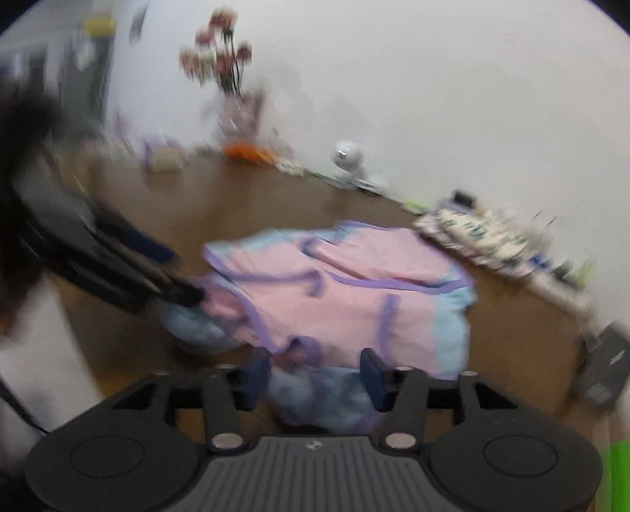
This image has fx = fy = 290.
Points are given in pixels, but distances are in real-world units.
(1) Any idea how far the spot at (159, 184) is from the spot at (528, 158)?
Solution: 80.7 centimetres
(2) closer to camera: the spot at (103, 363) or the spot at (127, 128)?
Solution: the spot at (103, 363)
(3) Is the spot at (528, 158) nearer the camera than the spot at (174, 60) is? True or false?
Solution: true
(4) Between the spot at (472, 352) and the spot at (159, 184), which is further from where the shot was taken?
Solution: the spot at (159, 184)
